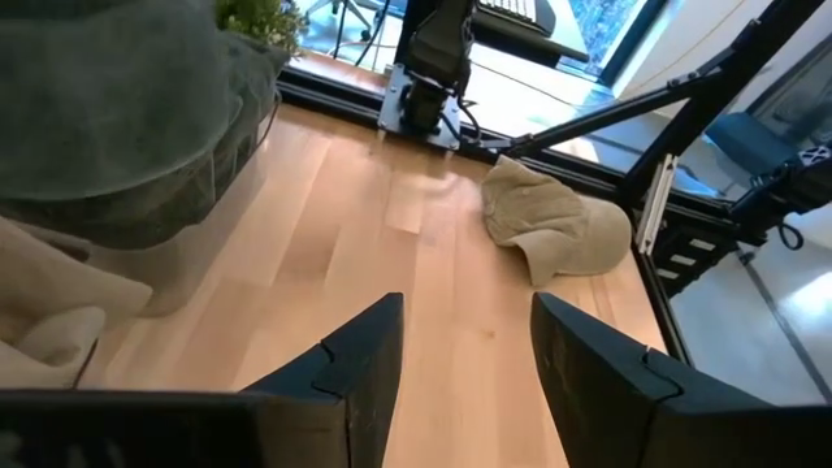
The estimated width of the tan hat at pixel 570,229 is 201 millimeters.
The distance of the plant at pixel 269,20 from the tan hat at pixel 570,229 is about 426 millimeters.
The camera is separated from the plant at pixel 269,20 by 444 millimeters.
